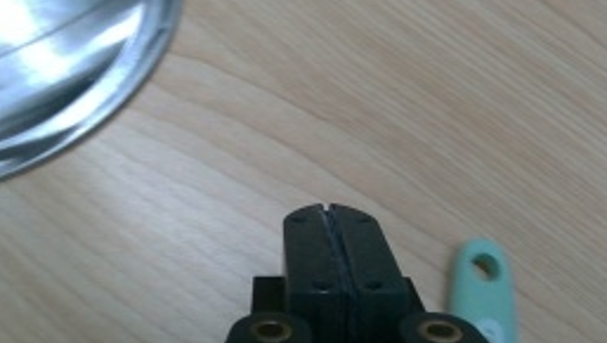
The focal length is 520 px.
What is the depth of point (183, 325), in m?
0.13
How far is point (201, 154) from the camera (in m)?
0.15
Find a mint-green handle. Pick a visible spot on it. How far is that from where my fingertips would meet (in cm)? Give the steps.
Where the fingertips would meet: at (323, 244), depth: about 11.2 cm
Mint-green handle: at (483, 277), depth: about 14.0 cm
Ahead = object depth - fingertip depth = 14.0 - 11.2 = 2.8 cm
Right of the fingertips: about 4.6 cm
Down from the fingertips: about 1.1 cm
Distance = sqrt(ahead^2 + right^2 + down^2) = sqrt(2.8^2 + 4.6^2 + 1.1^2) = 5.5 cm
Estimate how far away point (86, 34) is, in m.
0.16
